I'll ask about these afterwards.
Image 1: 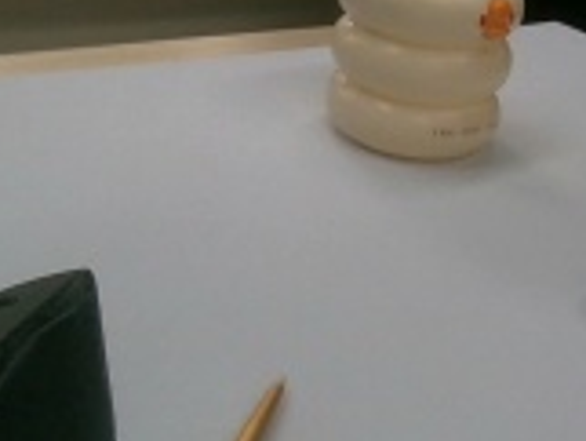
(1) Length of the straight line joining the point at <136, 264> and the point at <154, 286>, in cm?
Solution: 1.7 cm
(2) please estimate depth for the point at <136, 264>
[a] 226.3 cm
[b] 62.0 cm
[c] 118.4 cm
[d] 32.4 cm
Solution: d
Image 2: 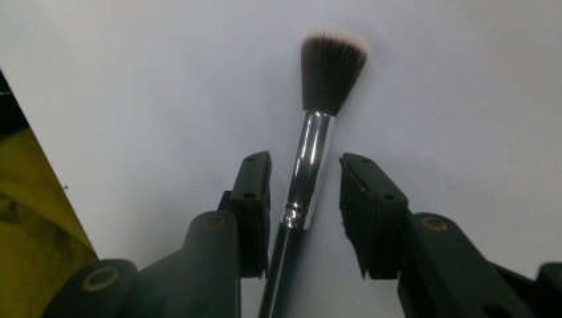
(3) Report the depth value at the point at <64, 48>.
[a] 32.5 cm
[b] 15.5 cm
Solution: b
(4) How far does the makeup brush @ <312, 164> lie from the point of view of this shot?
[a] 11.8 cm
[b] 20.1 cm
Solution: a
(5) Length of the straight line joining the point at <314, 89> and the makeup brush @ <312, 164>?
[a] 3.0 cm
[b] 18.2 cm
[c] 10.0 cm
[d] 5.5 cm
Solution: a
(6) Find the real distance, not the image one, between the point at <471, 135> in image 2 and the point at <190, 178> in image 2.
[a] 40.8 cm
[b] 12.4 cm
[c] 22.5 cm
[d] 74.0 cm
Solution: b
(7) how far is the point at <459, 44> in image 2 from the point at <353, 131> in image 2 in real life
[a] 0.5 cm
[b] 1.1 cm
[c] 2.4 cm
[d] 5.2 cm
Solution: d
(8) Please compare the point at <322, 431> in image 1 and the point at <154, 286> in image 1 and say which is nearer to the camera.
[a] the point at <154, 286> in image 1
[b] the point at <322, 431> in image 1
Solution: b
